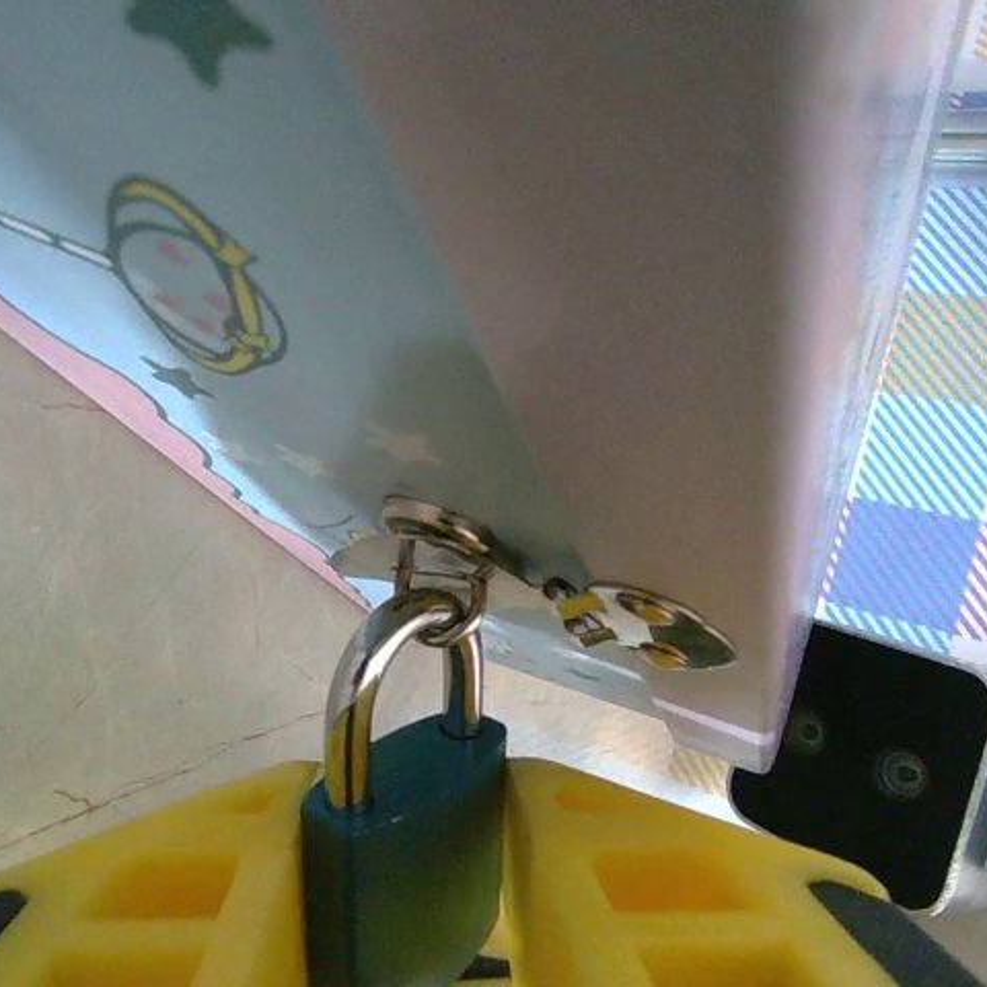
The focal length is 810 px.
**Question:** Lateral offset, tool tip to the pale blue tin seen at x=642, y=309? Round it. Answer in a sentence.
**Answer:** I need to move sideways to line up with the pale blue tin seen at x=642, y=309, and the move is 1 cm to the right.

**Question:** Tell me the distance from the viewpoint to the dark-blue padlock seen at x=399, y=833. Round it. Answer in a sentence.
**Answer:** The estimated depth of the dark-blue padlock seen at x=399, y=833 from the camera is 8 cm.

